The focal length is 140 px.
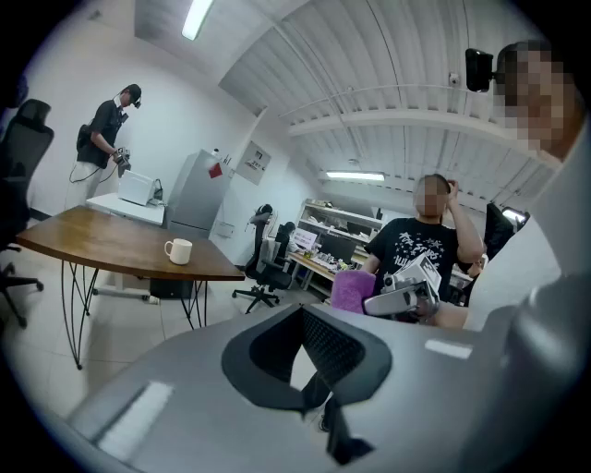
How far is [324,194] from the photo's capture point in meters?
4.289

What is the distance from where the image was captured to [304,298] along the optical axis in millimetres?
2500

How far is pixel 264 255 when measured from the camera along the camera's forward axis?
1614mm

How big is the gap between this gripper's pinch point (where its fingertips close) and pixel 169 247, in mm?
867

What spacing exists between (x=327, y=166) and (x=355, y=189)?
1042 mm

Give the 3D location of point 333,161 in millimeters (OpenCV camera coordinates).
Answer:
(863, -1883, 3126)

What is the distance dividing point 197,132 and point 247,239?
6.693ft

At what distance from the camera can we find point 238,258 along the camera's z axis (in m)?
2.612

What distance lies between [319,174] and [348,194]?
3.453 ft

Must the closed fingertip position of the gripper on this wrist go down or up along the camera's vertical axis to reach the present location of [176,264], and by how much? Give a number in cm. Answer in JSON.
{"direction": "down", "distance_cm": 6.8}

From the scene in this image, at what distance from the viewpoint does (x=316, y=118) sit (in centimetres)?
202.7

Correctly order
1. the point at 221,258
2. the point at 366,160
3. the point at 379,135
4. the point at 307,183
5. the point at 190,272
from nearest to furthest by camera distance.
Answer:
the point at 190,272
the point at 221,258
the point at 379,135
the point at 366,160
the point at 307,183

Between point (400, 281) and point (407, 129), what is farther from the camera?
point (407, 129)

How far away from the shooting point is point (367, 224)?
2968 millimetres

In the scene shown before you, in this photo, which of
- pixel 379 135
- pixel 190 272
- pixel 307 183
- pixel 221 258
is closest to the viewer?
pixel 190 272

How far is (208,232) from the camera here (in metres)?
1.683

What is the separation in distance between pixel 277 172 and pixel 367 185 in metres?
2.510

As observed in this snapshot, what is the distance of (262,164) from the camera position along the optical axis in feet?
7.724

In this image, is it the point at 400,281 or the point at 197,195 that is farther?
the point at 197,195

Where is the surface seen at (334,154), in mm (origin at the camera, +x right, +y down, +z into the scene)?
(826, -1904, 2870)

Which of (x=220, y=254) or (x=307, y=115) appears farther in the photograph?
(x=307, y=115)

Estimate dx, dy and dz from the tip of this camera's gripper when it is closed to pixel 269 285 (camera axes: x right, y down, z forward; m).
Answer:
(-0.359, 0.512, 1.474)

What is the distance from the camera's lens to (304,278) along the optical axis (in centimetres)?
304.3

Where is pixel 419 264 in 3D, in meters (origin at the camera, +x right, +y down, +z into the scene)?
(0.213, 0.048, 0.198)

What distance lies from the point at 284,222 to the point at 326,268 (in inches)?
66.57

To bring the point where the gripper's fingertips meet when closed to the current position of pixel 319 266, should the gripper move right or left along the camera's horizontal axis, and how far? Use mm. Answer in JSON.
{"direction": "right", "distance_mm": 289}

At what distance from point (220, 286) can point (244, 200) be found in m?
1.482
